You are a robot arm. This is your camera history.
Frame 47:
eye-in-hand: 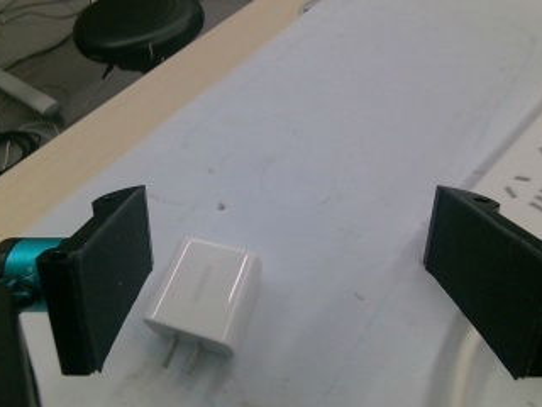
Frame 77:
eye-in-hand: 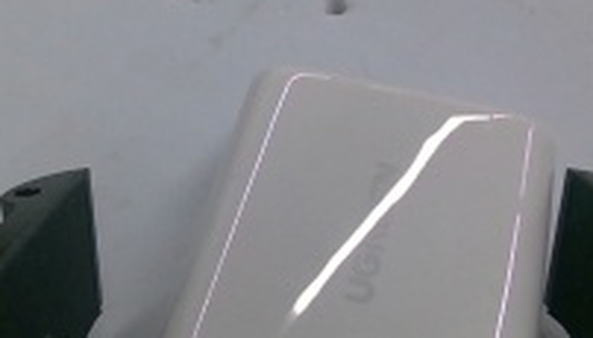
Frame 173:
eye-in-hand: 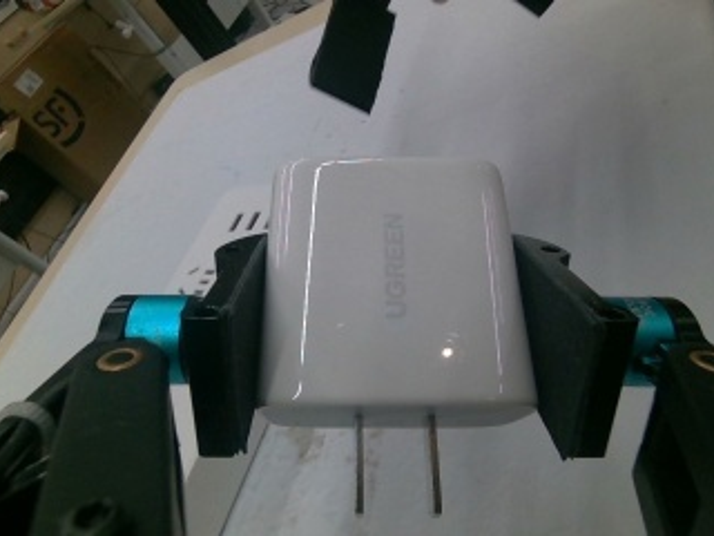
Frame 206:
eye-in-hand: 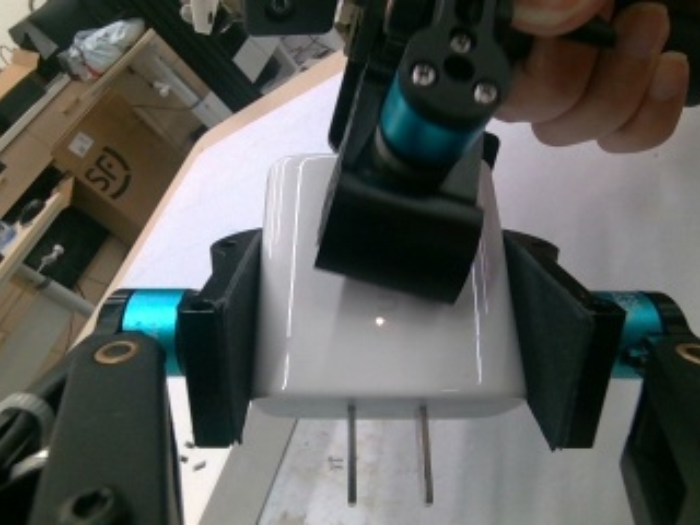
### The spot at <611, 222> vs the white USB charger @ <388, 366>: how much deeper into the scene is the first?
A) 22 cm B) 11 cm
B

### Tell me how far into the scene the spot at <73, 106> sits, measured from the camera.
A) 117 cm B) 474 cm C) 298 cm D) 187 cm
C

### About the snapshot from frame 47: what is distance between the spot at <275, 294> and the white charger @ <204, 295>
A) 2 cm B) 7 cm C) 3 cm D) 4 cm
D

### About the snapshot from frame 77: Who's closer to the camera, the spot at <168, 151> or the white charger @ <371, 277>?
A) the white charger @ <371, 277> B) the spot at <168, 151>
A

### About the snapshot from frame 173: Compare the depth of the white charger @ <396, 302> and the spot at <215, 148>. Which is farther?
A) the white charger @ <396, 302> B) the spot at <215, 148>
B

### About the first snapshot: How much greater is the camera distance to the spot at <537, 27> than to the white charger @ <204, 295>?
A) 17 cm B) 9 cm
A

